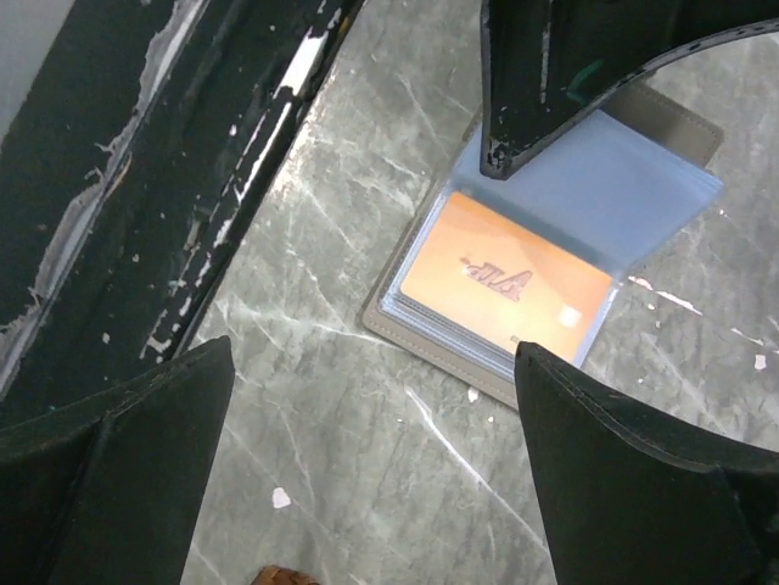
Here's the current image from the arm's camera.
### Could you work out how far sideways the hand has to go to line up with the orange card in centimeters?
6.7 cm to the right

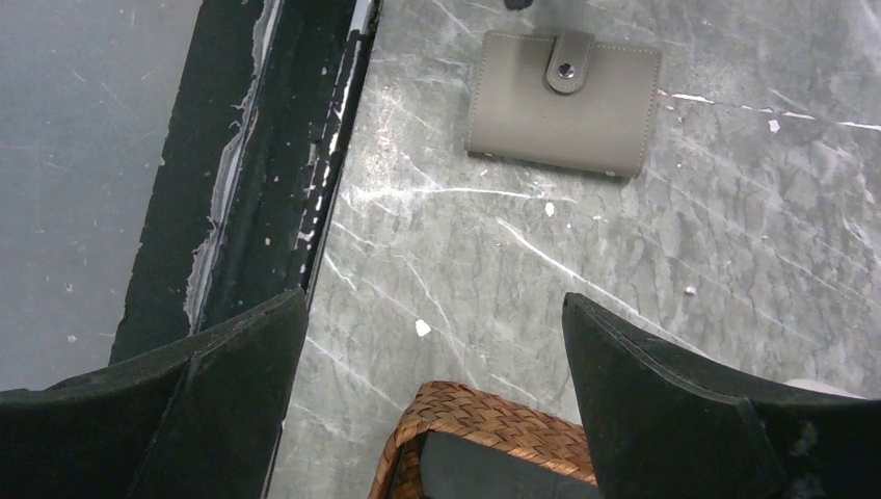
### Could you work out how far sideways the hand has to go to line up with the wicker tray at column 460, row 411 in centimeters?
1.2 cm to the right

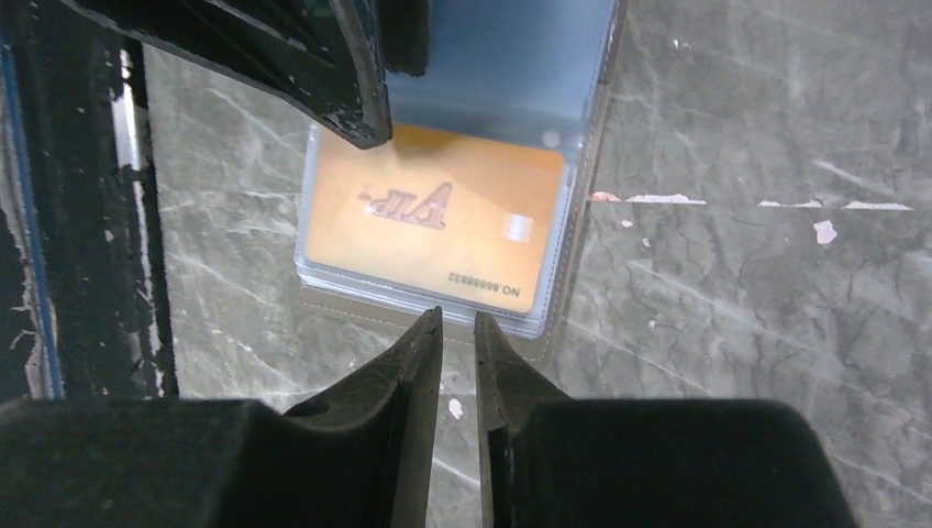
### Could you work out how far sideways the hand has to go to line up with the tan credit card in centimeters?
0.8 cm to the left

